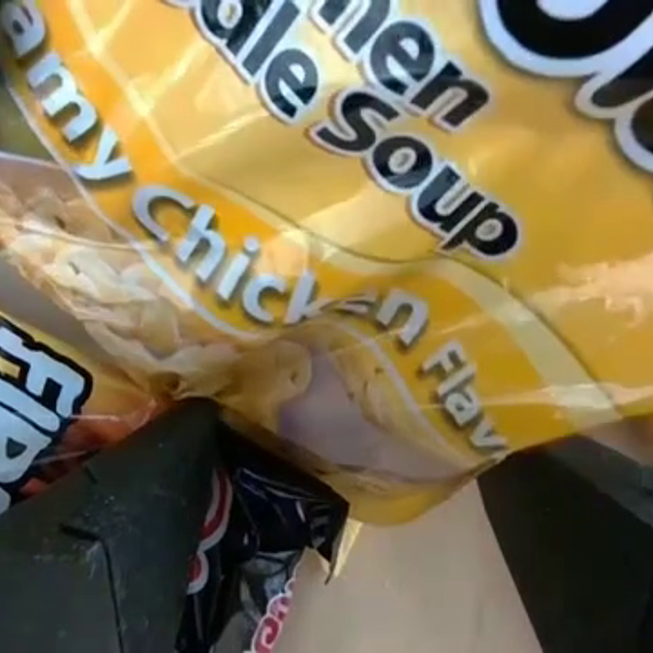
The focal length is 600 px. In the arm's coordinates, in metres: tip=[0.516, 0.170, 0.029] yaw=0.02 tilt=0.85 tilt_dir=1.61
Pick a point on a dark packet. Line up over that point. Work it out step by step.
Dark packet: pixel (265, 526)
Spot straight below the gripper: (356, 425)
Gap right in the image ~ -0.016 m
Gap up in the image ~ -0.018 m
Image right, in the arm's axes = (cos(yaw), sin(yaw)) = (cos(0.02), sin(0.02)) = (1.000, 0.020)
Image up, in the arm's axes = (-sin(yaw), cos(yaw)) = (-0.020, 1.000)
Move = gap right * image right + gap up * image up = -0.016 * (1.000, 0.020) + (-0.018) * (-0.020, 1.000) = (-0.016, -0.018) m
Goal = tip + move = (0.516, 0.170) + (-0.016, -0.018) = (0.500, 0.152) m
Length of the move = sqrt((-0.016)**2 + (-0.018)**2) = 0.024 m
Lined up already (within 0.02 m)? 0.024 >= 0.02, so no
